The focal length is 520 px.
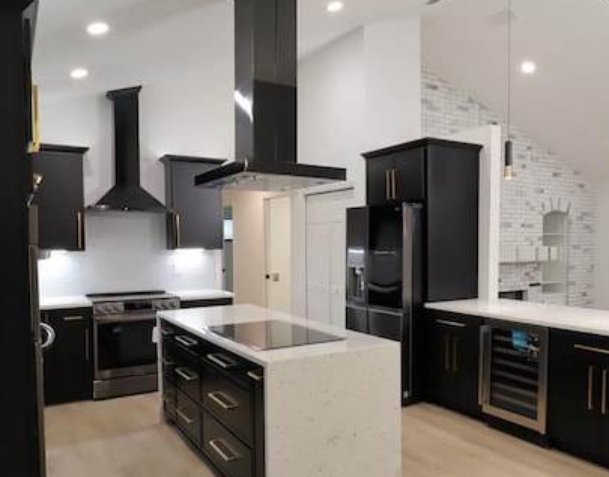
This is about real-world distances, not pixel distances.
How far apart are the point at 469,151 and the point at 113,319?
3614 millimetres

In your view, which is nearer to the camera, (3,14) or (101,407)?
(3,14)

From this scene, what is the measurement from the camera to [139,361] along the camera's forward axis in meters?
4.92

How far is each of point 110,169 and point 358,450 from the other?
404 cm

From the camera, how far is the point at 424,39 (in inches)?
249

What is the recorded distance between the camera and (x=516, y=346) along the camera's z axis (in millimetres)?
3839

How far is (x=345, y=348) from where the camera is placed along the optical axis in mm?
2700

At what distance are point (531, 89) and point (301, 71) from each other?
2.87 m

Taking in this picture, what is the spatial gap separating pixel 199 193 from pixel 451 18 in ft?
10.8

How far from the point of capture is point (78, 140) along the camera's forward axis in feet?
17.3

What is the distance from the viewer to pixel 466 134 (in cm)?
503

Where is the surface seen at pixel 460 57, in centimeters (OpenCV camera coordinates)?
(186, -215, 653)

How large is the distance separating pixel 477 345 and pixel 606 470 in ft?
3.92

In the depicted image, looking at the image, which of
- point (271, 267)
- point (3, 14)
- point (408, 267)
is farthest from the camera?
point (271, 267)

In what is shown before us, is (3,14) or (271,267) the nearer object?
(3,14)

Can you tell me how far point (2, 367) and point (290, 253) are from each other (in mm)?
5067

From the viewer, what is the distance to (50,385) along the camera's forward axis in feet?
14.9

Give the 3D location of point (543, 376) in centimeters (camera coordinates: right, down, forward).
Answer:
(163, 95, 360)

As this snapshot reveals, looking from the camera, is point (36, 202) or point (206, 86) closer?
point (36, 202)

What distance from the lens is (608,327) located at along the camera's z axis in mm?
3325

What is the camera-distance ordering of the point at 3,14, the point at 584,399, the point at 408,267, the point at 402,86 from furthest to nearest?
the point at 402,86 → the point at 408,267 → the point at 584,399 → the point at 3,14

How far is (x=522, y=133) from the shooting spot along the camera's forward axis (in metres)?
7.67

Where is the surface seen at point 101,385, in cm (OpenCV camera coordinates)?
(-189, 137, 473)
